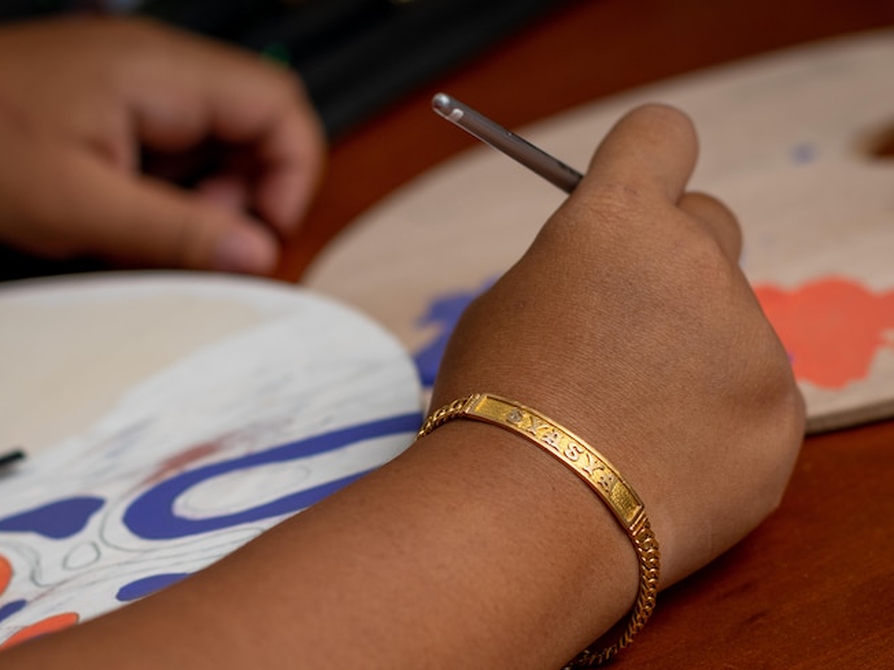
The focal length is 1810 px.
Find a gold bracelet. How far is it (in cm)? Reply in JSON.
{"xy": [594, 480], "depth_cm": 38.7}
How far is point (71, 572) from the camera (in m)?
0.433
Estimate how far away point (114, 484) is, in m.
0.467
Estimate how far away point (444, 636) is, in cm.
36.7
